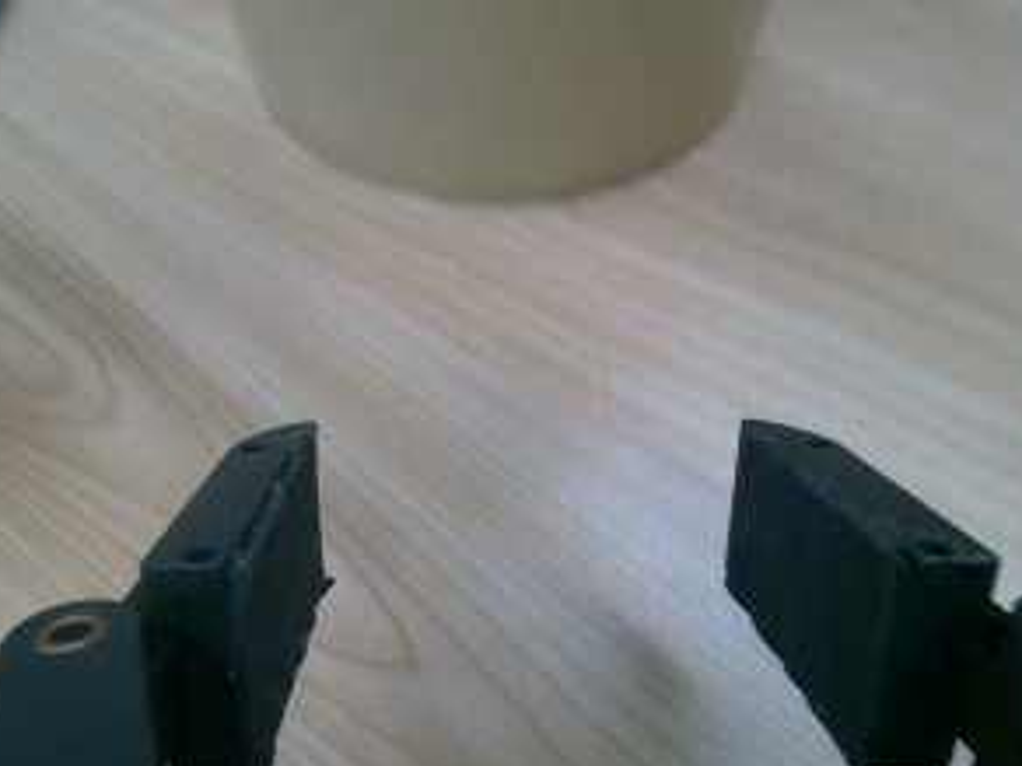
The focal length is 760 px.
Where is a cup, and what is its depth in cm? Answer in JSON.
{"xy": [463, 96], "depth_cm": 15.5}
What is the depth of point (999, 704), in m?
0.063
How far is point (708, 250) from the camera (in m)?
0.168
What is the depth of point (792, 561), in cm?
8.2
